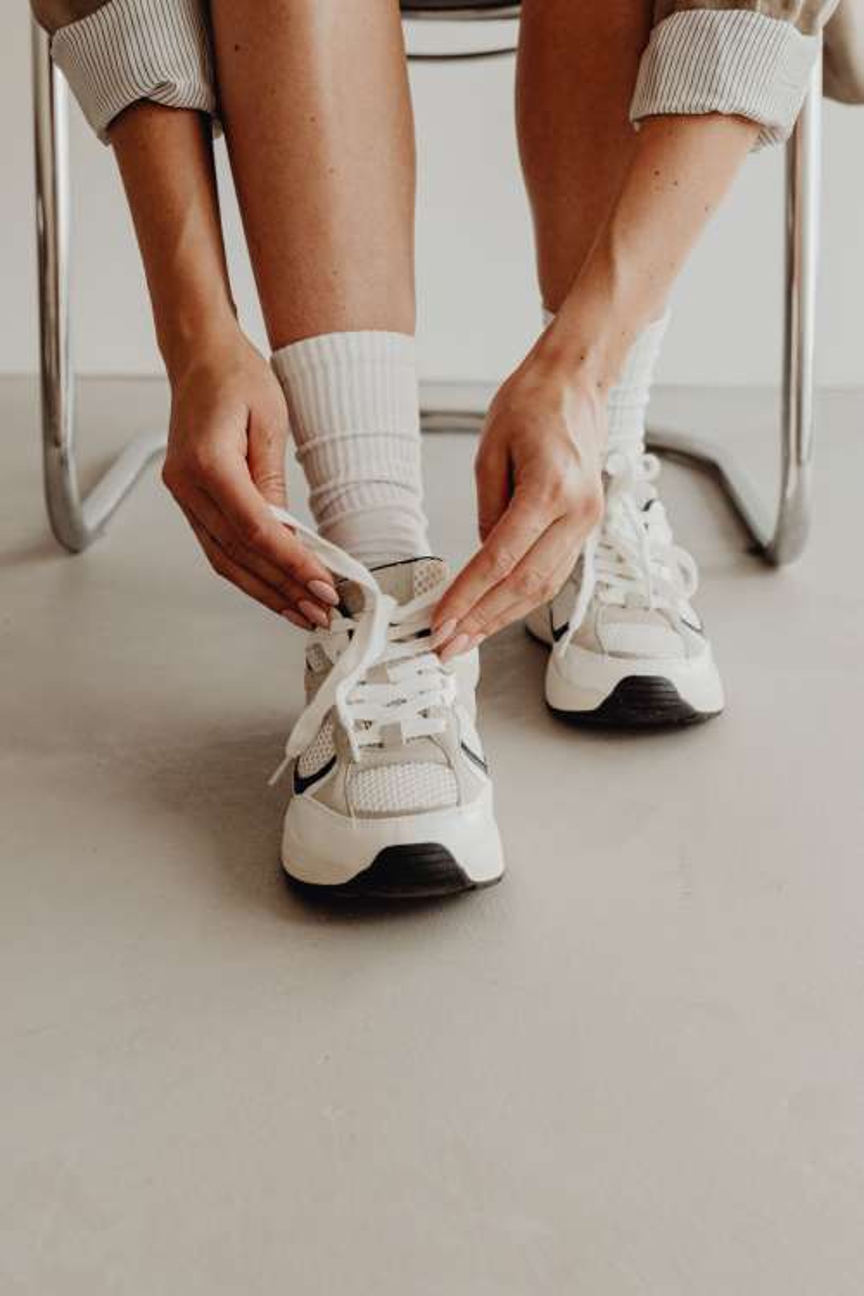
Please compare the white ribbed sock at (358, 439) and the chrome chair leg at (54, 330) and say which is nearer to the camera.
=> the white ribbed sock
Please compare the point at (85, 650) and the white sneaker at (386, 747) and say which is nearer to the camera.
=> the white sneaker at (386, 747)
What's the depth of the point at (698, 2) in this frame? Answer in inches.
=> 41.8 in
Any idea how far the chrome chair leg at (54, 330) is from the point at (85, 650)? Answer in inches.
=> 9.5 in
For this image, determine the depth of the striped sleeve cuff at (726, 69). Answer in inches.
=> 41.1 in
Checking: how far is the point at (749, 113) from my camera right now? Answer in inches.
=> 41.6 in
